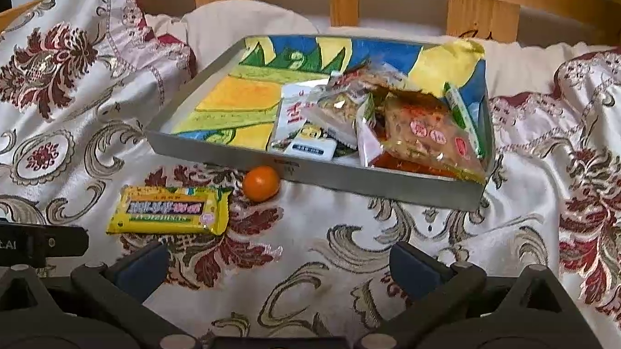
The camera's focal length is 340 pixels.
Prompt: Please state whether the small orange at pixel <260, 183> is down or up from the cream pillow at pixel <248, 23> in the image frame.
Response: down

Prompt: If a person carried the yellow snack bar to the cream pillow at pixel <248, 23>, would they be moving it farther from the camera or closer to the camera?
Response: farther

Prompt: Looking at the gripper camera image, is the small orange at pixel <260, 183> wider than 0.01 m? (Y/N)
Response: Y

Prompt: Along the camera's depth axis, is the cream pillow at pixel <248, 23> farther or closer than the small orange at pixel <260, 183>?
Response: farther

